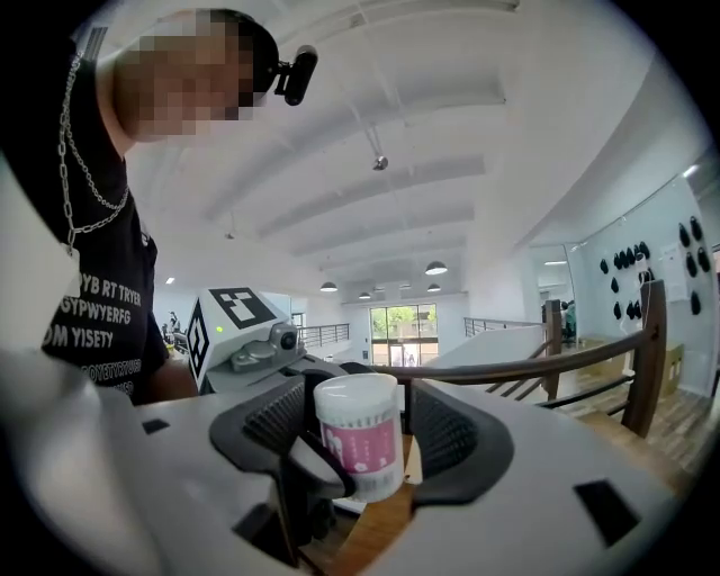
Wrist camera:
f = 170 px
Q: depth of the container at (360, 433)
[feet] Number only.
A: 0.3
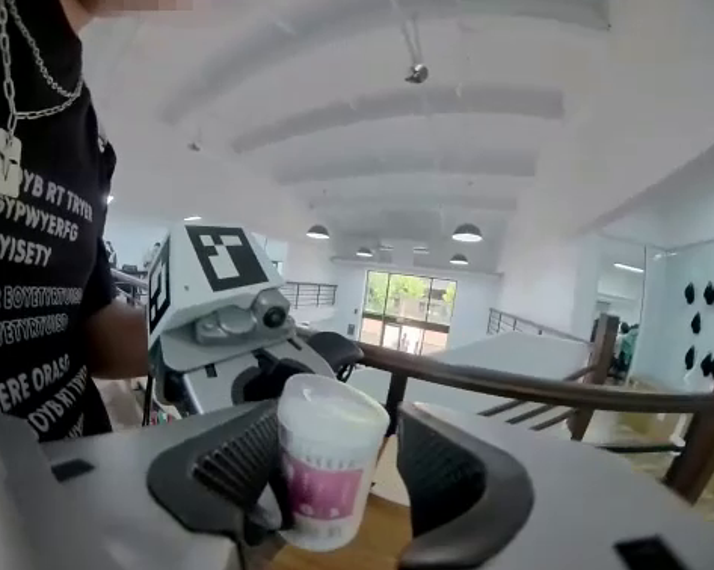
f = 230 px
Q: depth of the surface at (513, 350)
[feet] Number only.
A: 6.1
